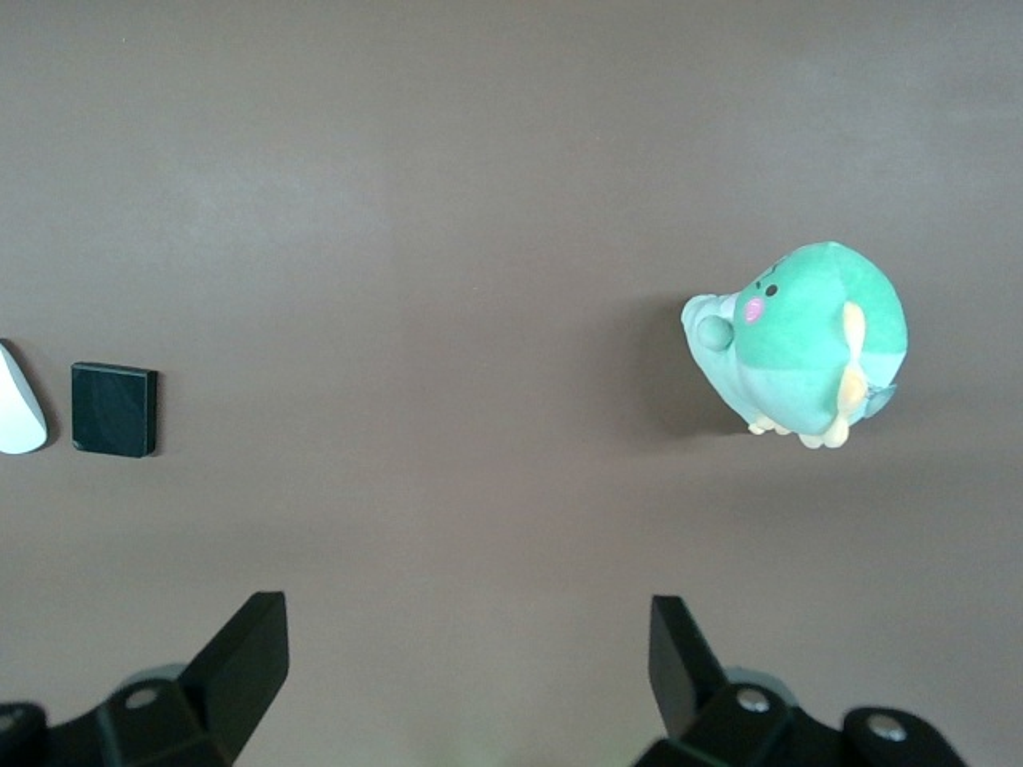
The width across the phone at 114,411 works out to 79 mm.
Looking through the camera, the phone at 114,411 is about 577 mm away.
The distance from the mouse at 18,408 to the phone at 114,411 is 97 mm.
